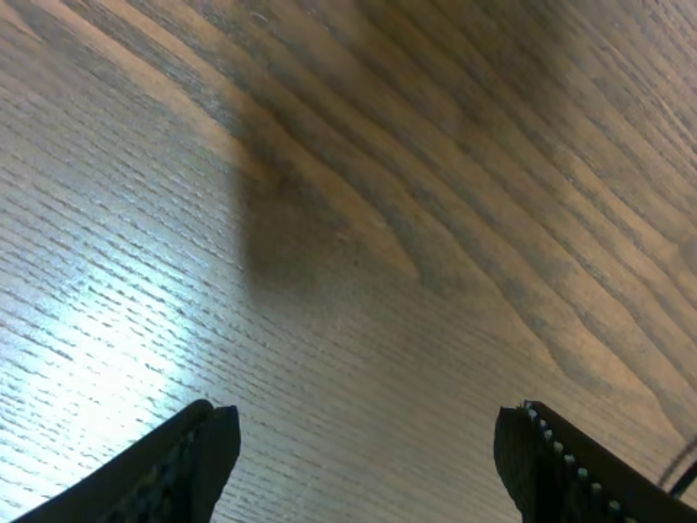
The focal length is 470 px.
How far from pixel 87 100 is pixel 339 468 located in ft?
0.495

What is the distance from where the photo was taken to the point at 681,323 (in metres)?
0.198

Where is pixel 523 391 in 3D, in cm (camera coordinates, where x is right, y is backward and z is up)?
(7.2, -18.9, -5.3)

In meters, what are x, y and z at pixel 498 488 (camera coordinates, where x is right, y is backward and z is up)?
(0.064, -0.197, -0.097)

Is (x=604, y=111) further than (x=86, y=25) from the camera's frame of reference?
Yes

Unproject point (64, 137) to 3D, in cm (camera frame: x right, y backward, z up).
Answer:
(-8.3, -14.0, 3.6)

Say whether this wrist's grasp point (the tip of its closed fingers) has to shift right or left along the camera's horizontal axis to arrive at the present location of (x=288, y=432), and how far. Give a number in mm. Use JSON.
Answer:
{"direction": "left", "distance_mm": 25}

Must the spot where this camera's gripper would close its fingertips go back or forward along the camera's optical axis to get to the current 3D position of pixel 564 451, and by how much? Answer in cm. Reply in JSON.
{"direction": "back", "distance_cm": 2.2}

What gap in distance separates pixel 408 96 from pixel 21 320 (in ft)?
0.464

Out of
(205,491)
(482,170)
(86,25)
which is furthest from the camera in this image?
(482,170)

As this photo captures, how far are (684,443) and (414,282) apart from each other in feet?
0.530

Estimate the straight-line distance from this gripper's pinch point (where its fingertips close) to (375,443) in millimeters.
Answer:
94

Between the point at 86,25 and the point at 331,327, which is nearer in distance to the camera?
the point at 86,25

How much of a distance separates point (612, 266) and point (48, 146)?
202 mm

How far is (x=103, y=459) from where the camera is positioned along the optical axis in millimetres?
163

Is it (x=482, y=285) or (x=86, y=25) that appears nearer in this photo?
(x=86, y=25)

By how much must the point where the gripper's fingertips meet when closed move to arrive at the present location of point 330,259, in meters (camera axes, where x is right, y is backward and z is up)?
(-0.009, -0.067, 0.035)

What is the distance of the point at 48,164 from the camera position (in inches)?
5.55

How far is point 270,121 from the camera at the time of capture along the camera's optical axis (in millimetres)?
150

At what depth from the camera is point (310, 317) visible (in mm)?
166

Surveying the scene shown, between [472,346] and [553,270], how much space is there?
43mm

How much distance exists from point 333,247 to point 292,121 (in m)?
0.043

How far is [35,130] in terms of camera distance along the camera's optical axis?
0.139m

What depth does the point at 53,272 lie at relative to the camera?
0.147m

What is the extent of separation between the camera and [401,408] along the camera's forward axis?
180mm

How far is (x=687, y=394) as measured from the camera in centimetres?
20.7

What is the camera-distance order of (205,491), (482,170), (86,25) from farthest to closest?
(482,170) → (86,25) → (205,491)
